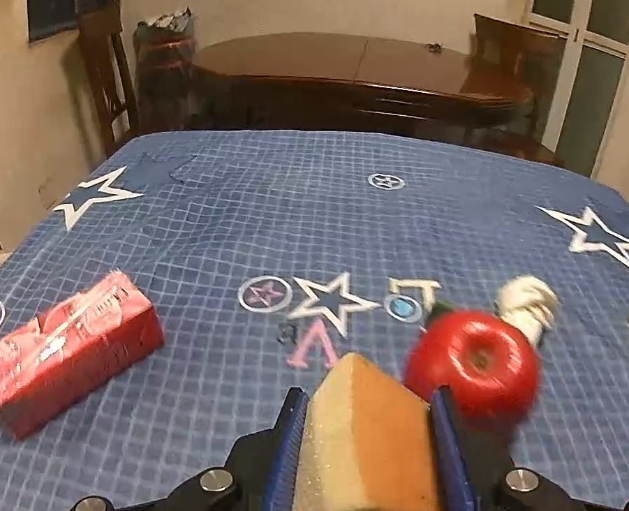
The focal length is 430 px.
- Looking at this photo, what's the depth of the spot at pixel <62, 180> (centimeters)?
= 150.3
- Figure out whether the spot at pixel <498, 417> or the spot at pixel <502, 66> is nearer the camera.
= spot at pixel <498, 417>
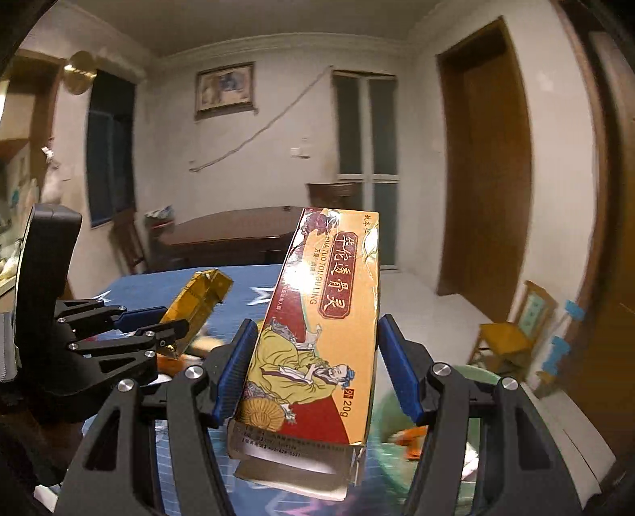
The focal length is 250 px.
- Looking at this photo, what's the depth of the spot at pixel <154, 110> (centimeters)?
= 184.8
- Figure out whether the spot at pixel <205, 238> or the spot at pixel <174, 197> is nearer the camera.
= spot at pixel <205, 238>
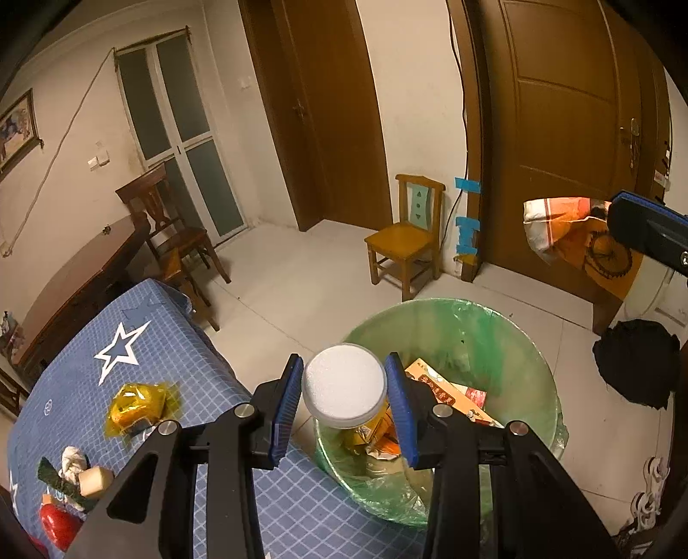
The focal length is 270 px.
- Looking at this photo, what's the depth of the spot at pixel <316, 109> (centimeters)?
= 142.6
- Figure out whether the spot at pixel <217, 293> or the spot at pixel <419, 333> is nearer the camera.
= spot at pixel <419, 333>
